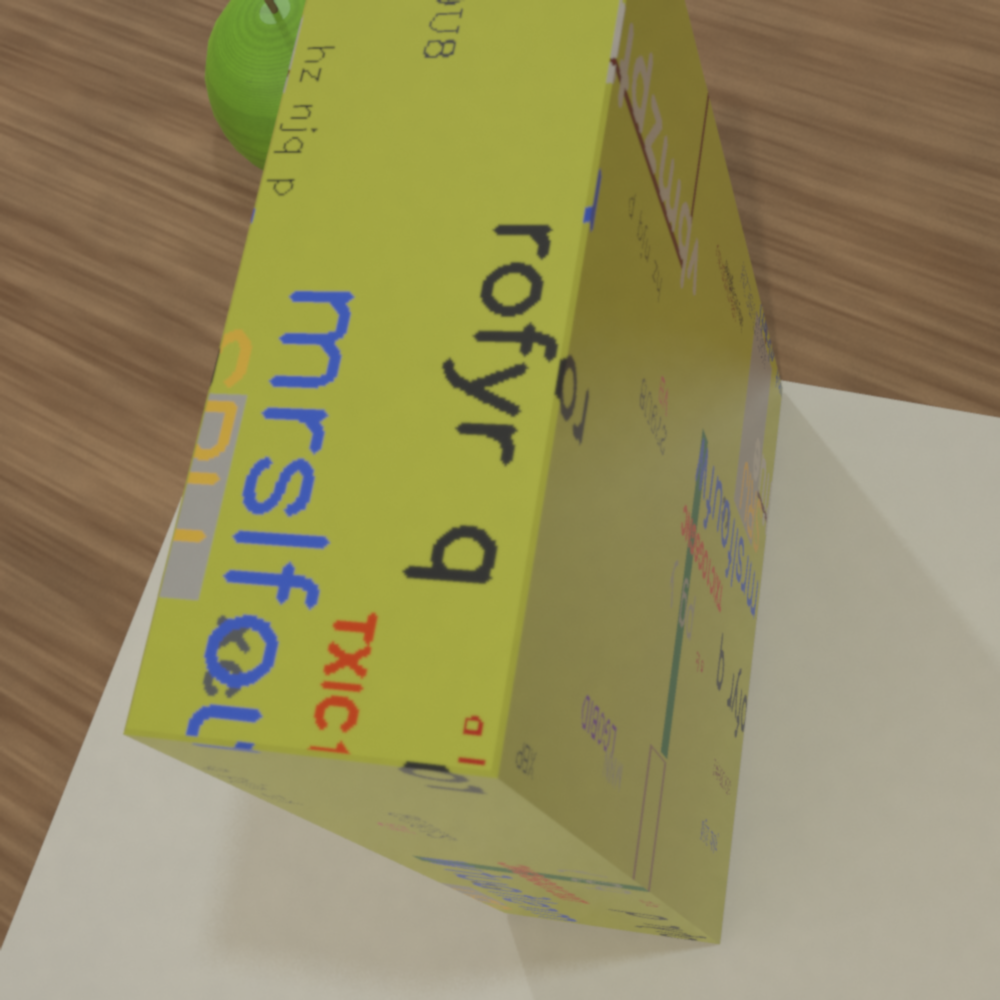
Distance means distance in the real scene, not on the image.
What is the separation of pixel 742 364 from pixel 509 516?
0.550 ft

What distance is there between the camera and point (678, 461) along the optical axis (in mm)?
305

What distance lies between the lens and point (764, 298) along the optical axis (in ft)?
1.490

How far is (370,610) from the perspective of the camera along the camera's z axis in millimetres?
218

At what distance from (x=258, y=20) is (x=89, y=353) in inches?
4.99

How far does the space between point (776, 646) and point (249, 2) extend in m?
0.250

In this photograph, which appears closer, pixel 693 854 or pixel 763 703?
pixel 693 854

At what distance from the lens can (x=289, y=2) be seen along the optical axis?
46.3cm

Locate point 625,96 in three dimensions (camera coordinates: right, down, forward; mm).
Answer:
(20, -65, 249)

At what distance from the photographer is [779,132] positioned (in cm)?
47.4

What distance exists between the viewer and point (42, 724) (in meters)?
0.468

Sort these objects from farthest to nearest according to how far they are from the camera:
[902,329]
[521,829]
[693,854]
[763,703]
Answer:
[902,329] → [763,703] → [693,854] → [521,829]

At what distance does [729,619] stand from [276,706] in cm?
18.0

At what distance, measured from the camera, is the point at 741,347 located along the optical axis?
368mm

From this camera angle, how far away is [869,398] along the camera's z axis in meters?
0.430

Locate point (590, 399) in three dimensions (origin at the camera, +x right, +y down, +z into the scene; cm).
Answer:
(1.4, -1.6, 23.9)

